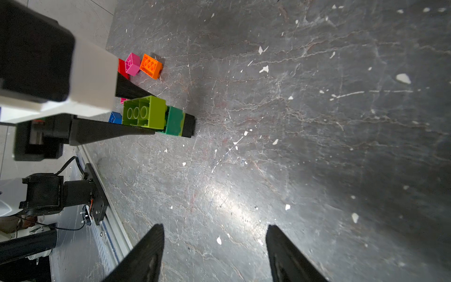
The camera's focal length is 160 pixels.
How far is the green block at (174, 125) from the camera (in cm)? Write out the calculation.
Real size: about 3.3 cm
Edges: (173, 135), (176, 108)
Size in pixels = sqrt((176 - 173)^2 + (135 - 108)^2) = 27 px
Depth = focal length * real size / size in pixels = 160 * 3.3 / 27 = 19.6 cm
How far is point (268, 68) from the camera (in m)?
0.183
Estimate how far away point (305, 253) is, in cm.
14.5
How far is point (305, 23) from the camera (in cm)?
16.3
